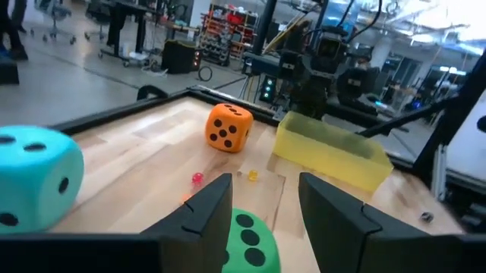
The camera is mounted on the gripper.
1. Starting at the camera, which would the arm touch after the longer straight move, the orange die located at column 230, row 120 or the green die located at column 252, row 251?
The orange die.
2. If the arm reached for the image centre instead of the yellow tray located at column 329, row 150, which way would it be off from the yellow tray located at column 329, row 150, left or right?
Left.
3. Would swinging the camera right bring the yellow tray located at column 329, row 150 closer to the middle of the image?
Yes.
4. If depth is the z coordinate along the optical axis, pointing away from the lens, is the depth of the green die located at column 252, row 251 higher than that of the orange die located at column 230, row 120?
No.
